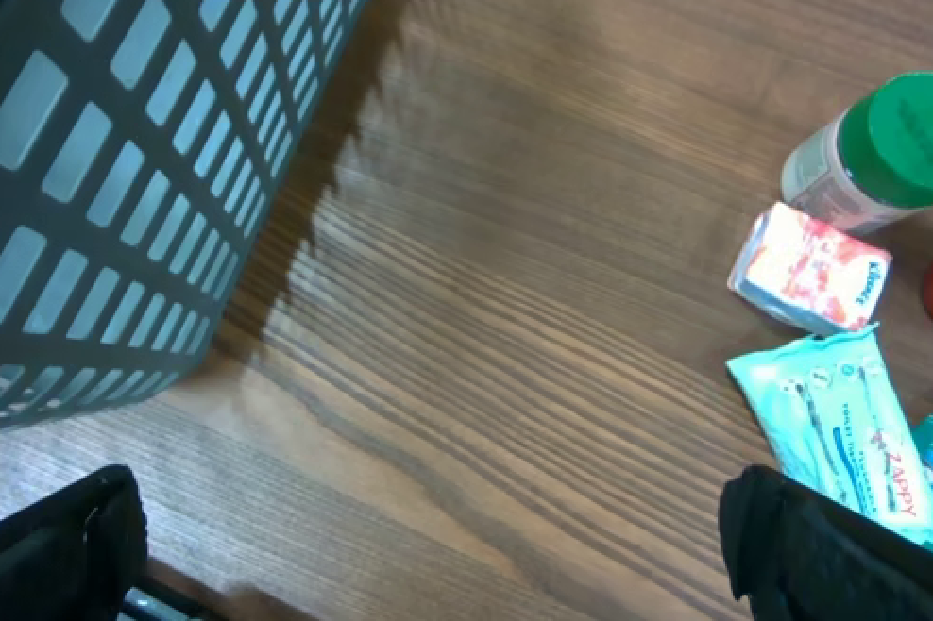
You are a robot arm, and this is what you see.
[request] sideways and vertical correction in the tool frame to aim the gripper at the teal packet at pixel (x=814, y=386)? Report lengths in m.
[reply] Right 0.202 meters, then down 0.122 meters
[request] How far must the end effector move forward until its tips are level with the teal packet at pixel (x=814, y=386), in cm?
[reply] ~20.0 centimeters
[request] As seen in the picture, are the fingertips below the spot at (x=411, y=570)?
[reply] No
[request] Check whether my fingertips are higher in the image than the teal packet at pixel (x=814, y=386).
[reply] No
